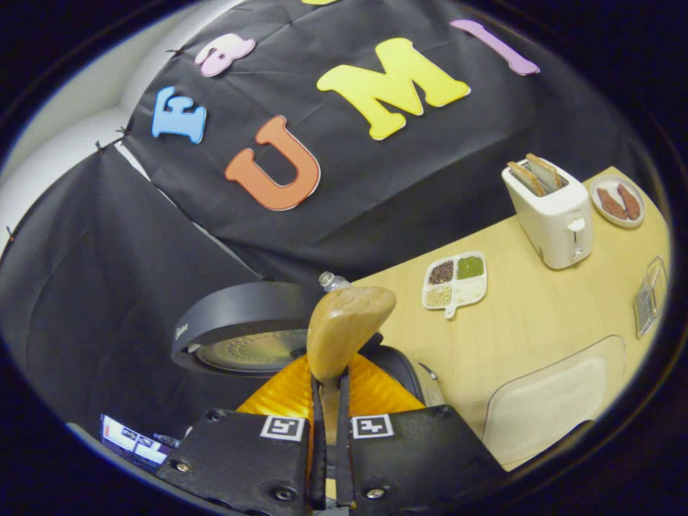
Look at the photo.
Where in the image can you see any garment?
I can't spot any garment.
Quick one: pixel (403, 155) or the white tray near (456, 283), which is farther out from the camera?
pixel (403, 155)
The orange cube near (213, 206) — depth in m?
I don't see any orange cube in this image.
